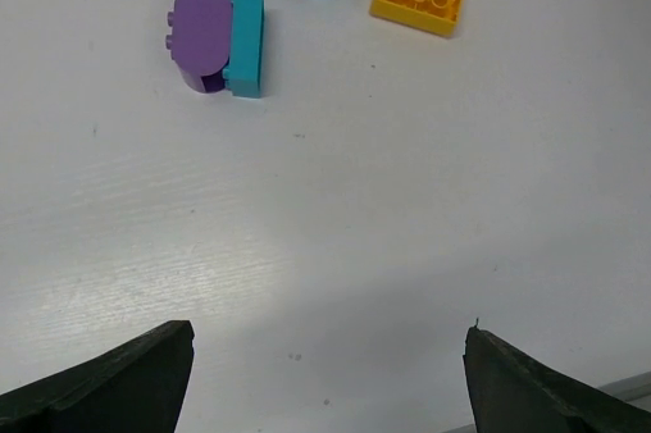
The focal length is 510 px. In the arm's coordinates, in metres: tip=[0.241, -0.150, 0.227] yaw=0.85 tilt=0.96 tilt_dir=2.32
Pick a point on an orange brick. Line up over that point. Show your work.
Orange brick: at (417, 0)
Where the gripper would land: (294, 323)
Gap right in the picture ≈ 0.083 m
Gap up in the picture ≈ 0.233 m
Picture right, in the arm's axes = (cos(yaw), sin(yaw)) = (cos(0.85), sin(0.85)) = (0.660, 0.751)
Picture up, in the arm's axes = (-sin(yaw), cos(yaw)) = (-0.751, 0.660)
Move = gap right × picture right + gap up × picture up = 0.083 × (0.660, 0.751) + 0.233 × (-0.751, 0.660) = (-0.120, 0.216) m
Goal = tip + move = (0.241, -0.150) + (-0.120, 0.216) = (0.121, 0.066) m
Length of the move = √((-0.120)² + 0.216²) = 0.247 m
Lined up before moving (within 0.02 m)? 0.247 ≥ 0.02, so no
